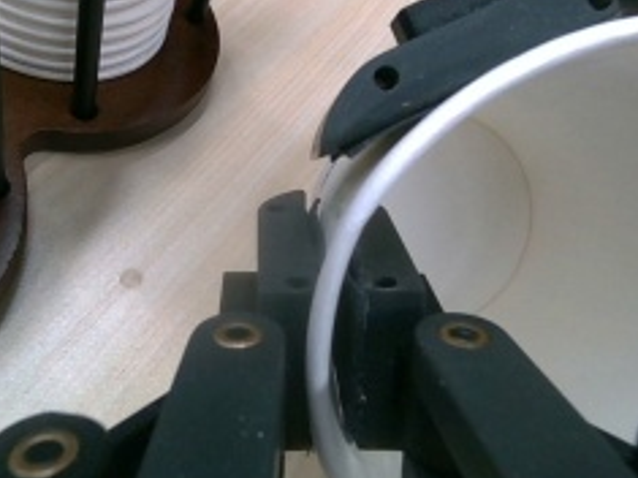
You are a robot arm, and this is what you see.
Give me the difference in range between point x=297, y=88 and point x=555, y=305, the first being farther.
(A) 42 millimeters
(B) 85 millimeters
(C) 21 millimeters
(B)
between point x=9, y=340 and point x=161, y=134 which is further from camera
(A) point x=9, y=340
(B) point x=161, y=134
(B)
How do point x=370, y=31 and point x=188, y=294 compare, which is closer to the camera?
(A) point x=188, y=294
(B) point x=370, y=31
(A)
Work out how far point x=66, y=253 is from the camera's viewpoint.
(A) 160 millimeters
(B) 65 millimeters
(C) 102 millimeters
(A)
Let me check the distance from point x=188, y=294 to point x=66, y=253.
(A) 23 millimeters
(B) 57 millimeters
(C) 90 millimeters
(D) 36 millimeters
(D)
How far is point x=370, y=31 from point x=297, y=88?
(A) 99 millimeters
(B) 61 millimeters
(B)
